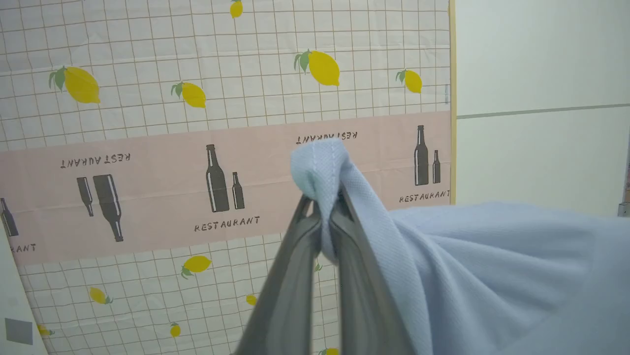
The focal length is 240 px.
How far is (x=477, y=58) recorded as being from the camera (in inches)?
31.88

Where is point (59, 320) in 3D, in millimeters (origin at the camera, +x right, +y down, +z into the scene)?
(-661, 394, 582)

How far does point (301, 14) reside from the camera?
1.815 feet

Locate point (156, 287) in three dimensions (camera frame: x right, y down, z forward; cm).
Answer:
(-40.5, 30.6, 60.7)

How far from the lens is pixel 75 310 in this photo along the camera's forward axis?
0.584 metres

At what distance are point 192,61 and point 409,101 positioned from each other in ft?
1.752

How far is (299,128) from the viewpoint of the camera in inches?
23.54

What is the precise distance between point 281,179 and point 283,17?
1.241 feet

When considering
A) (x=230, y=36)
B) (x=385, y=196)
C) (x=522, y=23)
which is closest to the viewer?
(x=230, y=36)

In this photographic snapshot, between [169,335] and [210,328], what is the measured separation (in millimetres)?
111

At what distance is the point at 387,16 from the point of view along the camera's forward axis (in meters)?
0.587

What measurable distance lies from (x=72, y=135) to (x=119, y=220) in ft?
0.702

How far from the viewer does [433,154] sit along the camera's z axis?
669mm

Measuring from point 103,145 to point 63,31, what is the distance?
0.246m

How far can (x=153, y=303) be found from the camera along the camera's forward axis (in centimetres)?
61.3

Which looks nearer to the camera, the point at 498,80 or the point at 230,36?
the point at 230,36

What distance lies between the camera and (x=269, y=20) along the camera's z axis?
1.785 ft

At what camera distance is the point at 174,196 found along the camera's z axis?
575mm

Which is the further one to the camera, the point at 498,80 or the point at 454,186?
the point at 498,80

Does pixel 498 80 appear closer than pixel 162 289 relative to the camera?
No

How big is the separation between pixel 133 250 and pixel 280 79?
0.552 metres

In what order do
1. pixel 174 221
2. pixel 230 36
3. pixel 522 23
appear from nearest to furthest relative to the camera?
pixel 230 36, pixel 174 221, pixel 522 23

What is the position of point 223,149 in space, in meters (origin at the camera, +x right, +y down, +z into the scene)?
(-0.216, -0.046, 0.576)
